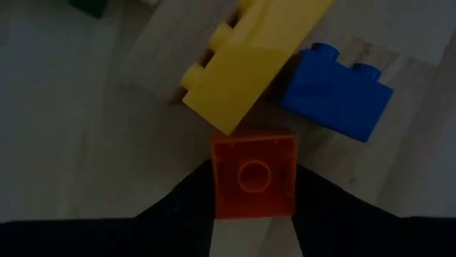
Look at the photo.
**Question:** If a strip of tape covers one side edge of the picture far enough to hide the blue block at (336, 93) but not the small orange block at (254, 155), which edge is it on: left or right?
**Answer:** right

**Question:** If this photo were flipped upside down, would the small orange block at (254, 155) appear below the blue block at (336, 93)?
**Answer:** no

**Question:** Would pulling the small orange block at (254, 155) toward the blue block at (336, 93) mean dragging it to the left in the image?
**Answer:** no

